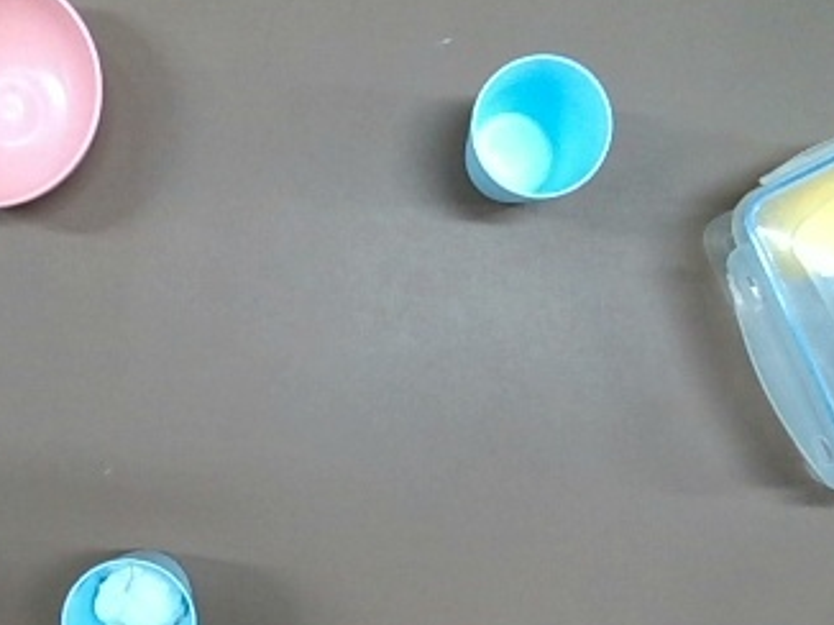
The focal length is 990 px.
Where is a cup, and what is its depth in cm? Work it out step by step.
Pixel: (541, 119)
Opposite edges: (539, 55), (539, 198)
Size in the image = 198 - 55 = 143 px
Actual size: about 8.3 cm
Depth = focal length * actual size / size in the image = 990 * 8.3 / 143 = 57.5 cm
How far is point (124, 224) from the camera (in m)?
0.611
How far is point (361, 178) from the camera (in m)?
0.608
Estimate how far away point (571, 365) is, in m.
0.621
